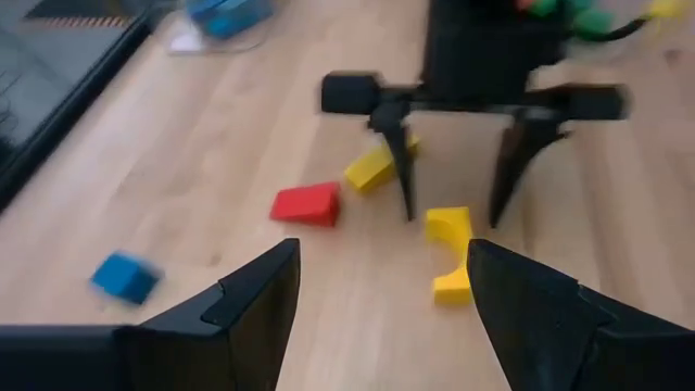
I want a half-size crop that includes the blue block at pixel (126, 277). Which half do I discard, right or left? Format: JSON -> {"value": "right"}
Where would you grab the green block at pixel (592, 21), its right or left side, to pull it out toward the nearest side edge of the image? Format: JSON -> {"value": "right"}
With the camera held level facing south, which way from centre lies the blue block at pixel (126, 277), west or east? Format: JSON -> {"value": "east"}
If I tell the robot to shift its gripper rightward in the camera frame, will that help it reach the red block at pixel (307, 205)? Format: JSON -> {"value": "no"}
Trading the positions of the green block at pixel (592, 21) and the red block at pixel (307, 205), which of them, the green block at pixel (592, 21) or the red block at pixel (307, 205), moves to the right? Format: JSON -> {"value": "the red block"}
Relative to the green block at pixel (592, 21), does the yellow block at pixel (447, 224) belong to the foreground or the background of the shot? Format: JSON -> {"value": "the foreground"}
